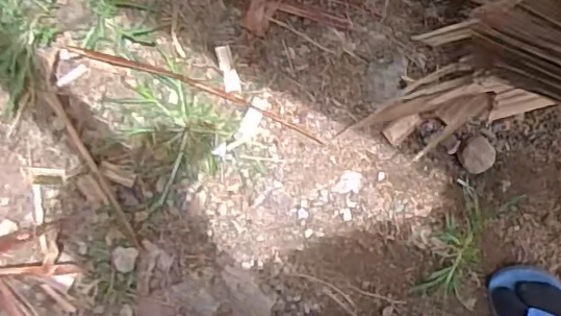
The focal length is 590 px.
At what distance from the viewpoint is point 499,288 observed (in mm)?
808

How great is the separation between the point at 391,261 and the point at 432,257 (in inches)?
2.34

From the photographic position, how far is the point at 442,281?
2.731 feet

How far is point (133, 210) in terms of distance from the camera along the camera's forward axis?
3.140ft

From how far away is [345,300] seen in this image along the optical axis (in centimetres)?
89.0

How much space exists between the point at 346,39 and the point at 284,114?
14.0 cm

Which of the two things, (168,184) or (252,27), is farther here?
(168,184)

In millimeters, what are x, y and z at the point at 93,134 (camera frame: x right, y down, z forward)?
(-259, -38, 947)

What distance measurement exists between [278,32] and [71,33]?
303 millimetres

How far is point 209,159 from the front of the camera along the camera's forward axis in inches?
35.80

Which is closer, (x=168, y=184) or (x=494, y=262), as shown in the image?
(x=494, y=262)

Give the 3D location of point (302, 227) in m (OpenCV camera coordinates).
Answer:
(0.038, 0.100, 0.885)

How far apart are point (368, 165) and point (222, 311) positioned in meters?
0.325

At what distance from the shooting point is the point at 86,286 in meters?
1.005

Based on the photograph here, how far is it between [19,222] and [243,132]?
37.7cm

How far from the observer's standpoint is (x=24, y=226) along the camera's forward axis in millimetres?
1014

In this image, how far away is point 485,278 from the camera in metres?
0.822

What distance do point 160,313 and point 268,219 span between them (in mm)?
232

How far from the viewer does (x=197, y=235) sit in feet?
3.102

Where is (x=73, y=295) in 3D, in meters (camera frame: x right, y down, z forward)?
(-0.297, 0.203, 1.013)
